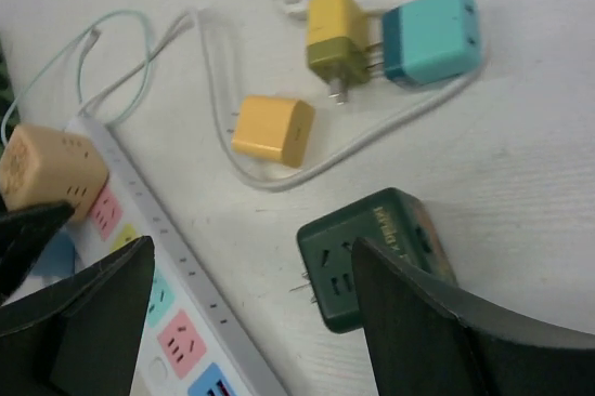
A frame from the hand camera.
If the hand keeps moving straight where it points, how far until the fingertips are level with the yellow plug @ x=273, y=127 in cm?
12.3 cm
Relative to where the hand is now, is the yellow plug @ x=273, y=127 left or right?
right
Is the teal plug @ x=432, y=40 positioned less than 29 cm from the arm's fingertips?
yes
